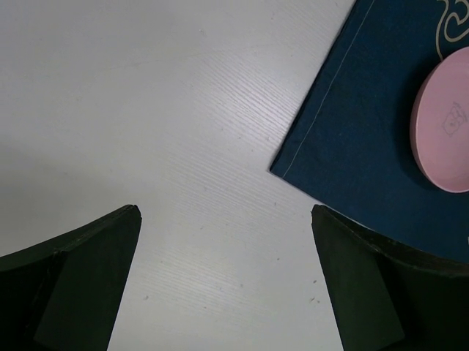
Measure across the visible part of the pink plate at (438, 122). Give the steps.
Real size ≈ 16.7 cm
Edges: (439, 63), (439, 187)
Size in pixels = 187 - 63 = 124 px
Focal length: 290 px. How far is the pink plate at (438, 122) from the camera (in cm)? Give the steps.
Depth = focal length × real size / size in pixels = 290 × 16.7 / 124 = 39.1 cm
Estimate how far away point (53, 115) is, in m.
0.264
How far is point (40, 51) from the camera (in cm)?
25.2
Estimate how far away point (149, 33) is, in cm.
27.6
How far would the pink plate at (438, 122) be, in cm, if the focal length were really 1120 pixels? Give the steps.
Depth = focal length × real size / size in pixels = 1120 × 16.7 / 124 = 150.8 cm
